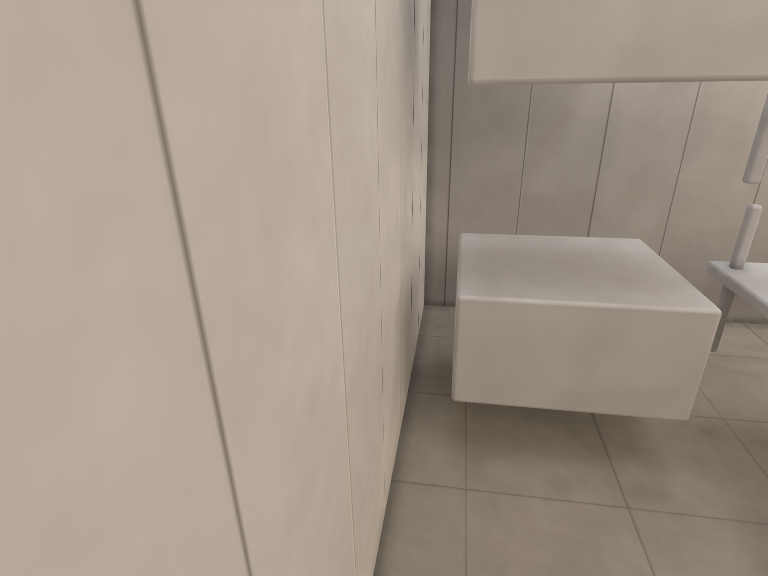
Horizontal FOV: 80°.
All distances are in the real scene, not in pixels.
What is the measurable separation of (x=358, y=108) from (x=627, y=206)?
1647 millimetres

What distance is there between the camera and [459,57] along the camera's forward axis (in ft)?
5.852

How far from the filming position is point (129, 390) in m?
0.209

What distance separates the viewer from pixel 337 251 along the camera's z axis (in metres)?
0.561

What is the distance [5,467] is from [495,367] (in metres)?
1.129

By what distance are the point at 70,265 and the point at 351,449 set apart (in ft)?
1.946

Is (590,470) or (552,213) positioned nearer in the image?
(590,470)

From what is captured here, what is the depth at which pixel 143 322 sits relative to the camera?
21.6 cm

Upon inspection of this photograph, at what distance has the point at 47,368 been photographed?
0.544 ft

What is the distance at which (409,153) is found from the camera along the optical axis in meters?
1.279

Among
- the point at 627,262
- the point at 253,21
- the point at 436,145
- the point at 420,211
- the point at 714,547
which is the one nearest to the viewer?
the point at 253,21

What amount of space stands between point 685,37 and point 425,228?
128.8 cm

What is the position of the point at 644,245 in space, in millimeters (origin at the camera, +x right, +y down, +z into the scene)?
(830, -135, 1462)

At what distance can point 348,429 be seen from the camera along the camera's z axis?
67.5 centimetres

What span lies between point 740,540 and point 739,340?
110.1 centimetres

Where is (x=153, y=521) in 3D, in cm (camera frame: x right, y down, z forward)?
(-11.6, 11.8, 23.1)

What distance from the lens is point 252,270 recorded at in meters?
0.329

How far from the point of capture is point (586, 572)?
999mm

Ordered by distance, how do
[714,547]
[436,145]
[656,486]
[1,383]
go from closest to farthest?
[1,383] → [714,547] → [656,486] → [436,145]

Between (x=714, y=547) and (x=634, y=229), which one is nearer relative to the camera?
(x=714, y=547)

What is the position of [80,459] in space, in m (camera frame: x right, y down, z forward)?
(-0.121, 0.068, 0.183)

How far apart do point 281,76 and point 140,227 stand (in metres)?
0.209
